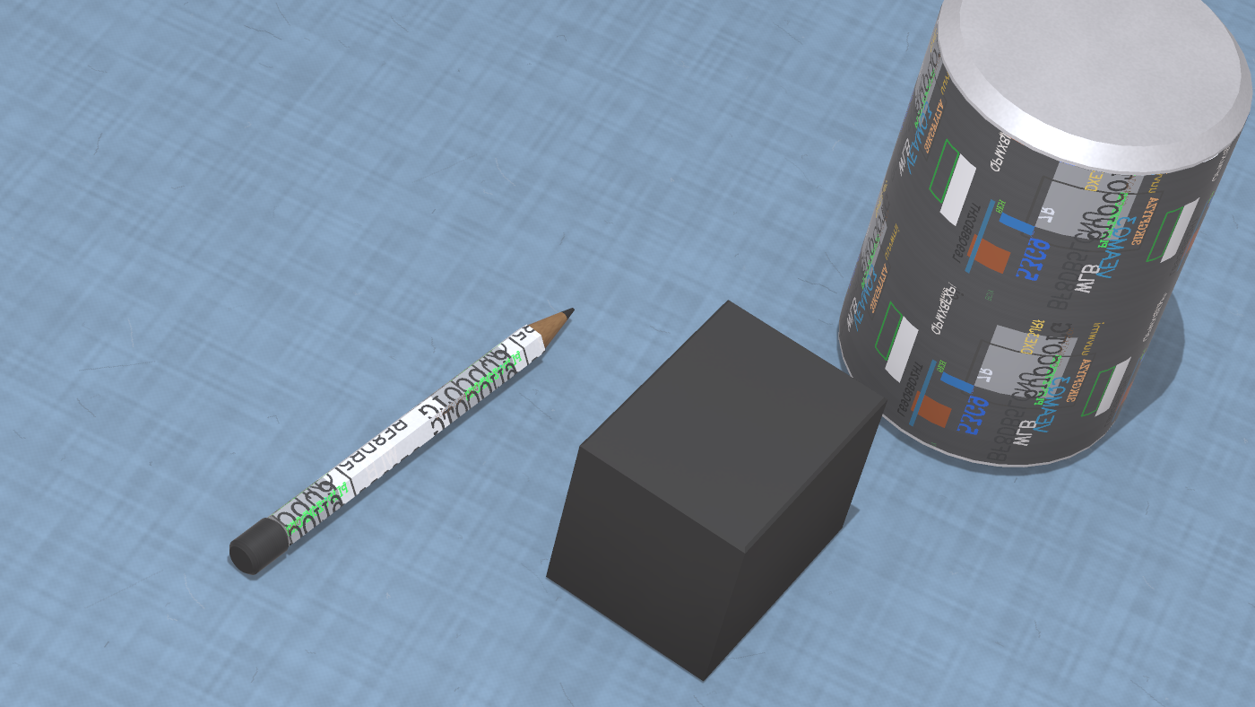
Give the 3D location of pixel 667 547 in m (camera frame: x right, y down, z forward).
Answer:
(0.009, 0.043, 0.742)

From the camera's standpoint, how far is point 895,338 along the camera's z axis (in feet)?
2.644

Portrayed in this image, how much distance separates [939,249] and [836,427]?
5.3 cm

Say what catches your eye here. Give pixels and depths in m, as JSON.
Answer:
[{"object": "box", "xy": [714, 488], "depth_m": 0.738}]

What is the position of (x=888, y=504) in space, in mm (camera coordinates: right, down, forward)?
(63, 36, 809)

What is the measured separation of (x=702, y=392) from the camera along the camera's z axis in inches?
29.77

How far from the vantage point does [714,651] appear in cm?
75.5

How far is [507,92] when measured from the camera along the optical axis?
2.891 ft

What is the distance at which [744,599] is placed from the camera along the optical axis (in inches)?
29.61

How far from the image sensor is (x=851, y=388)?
2.511 ft

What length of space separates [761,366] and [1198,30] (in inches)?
5.03

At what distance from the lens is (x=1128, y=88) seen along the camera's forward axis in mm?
757

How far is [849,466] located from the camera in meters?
0.770

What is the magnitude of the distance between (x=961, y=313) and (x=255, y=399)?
0.167 metres

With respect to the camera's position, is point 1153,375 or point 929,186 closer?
point 929,186

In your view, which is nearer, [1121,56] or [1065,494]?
[1121,56]

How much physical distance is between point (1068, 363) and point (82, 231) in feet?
0.790
